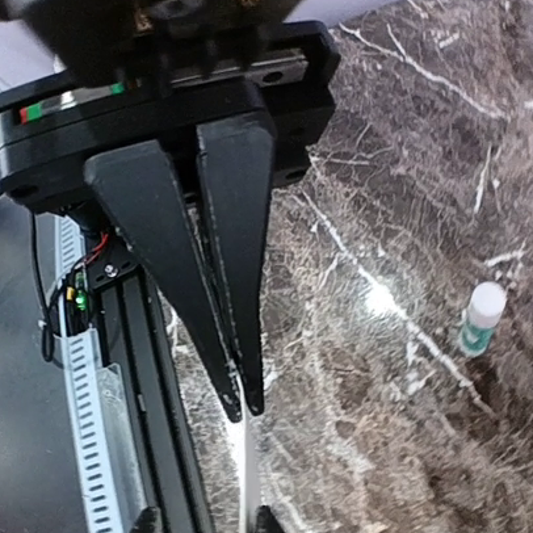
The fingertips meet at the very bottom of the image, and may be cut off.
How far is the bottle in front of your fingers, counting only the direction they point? about 158 mm
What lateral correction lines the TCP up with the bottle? right by 176 mm
